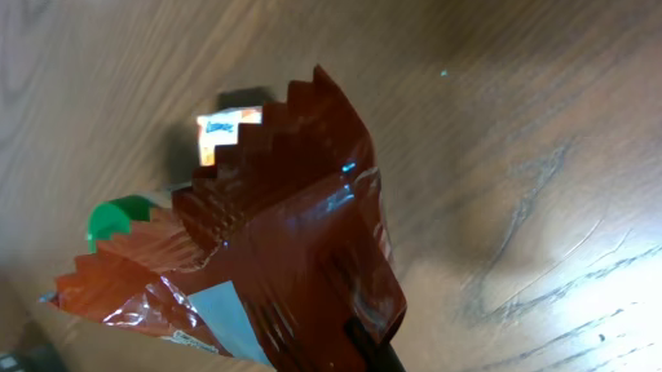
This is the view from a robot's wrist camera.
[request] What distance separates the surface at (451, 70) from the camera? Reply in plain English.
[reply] Measured from the camera, the surface at (451, 70) is 224 mm away.
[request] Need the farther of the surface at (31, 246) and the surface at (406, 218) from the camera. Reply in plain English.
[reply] Of the surface at (31, 246) and the surface at (406, 218), the camera is farther from the surface at (31, 246).
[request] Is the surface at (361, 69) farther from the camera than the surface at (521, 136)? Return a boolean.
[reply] true
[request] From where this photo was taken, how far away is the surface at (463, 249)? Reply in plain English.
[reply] The surface at (463, 249) has a depth from the camera of 237 mm.
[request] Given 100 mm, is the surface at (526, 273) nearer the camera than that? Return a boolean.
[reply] false
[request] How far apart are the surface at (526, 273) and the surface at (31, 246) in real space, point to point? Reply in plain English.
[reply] The surface at (31, 246) lies at a distance from the surface at (526, 273) of about 574 mm.
